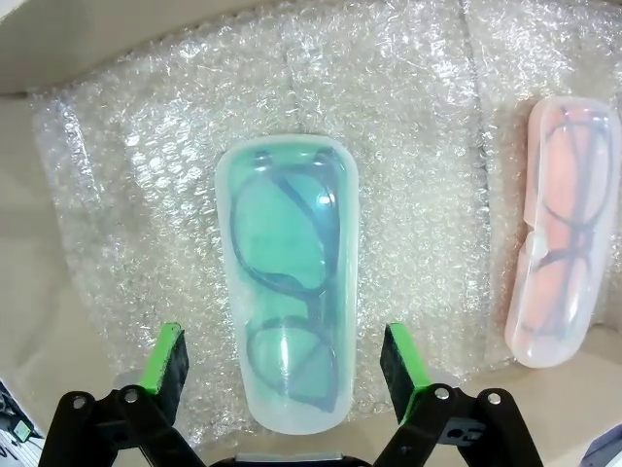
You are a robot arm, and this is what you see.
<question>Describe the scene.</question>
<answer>Two translucent cases, one green and one pink, each with a pair of glasses inside, lie on clear bubble wrap in what looks like a cardboard box. The green case is near the middle and the pink one is at the right. Black gripper jaws with green tips reach in from the bottom.</answer>
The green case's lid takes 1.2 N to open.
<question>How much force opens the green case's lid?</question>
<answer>1.2 N</answer>
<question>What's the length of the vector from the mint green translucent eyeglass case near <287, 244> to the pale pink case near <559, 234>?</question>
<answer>14.2 centimetres.</answer>
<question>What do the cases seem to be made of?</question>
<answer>Translucent plastic</answer>
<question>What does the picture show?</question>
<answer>A gripper is positioned over two translucent glasses cases resting on bubble wrap.</answer>
